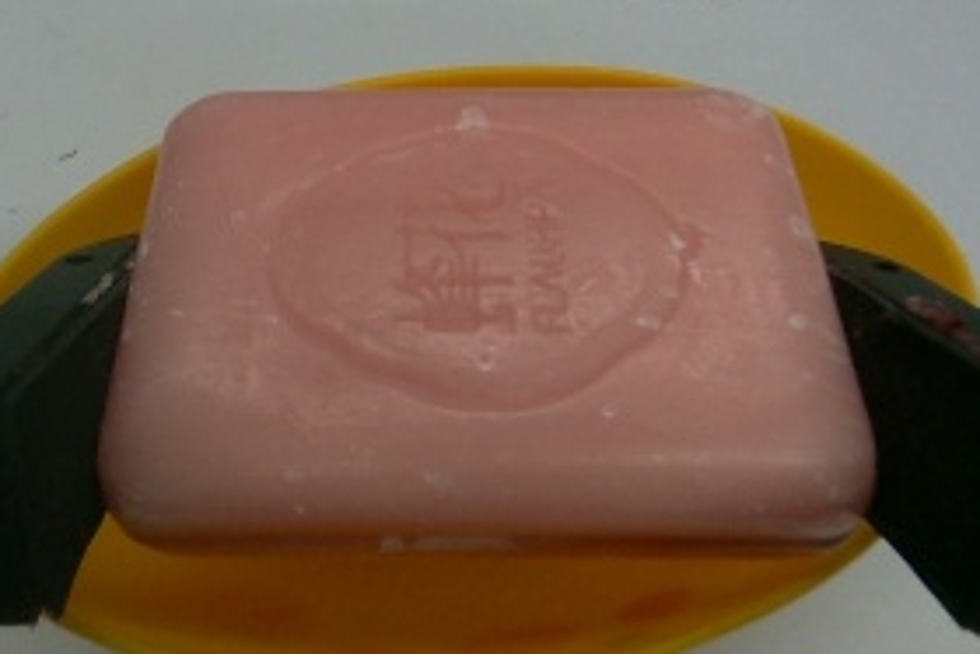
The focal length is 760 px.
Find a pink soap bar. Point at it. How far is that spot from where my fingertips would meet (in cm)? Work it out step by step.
Where the fingertips would meet: pixel (457, 285), depth ≈ 11.4 cm
Pink soap bar: pixel (488, 344), depth ≈ 7.3 cm
Forward = object depth − fingertip depth = 7.3 − 11.4 = -4.1 cm
Right of the fingertips ≈ 0.0 cm
Down from the fingertips ≈ 0.3 cm
Distance = √(forward² + right² + down²) = √((-4.1)² + 0.0² + 0.3²) = 4.1 cm
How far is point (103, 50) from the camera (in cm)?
18.3
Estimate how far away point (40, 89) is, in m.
0.179
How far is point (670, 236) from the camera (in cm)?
7.9
